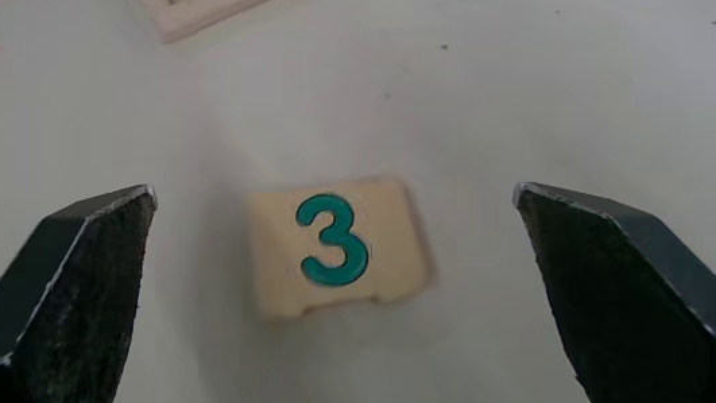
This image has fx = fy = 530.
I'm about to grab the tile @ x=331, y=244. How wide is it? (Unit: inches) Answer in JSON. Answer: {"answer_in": 1.4}
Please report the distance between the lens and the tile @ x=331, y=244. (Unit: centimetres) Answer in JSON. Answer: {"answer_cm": 11.5}
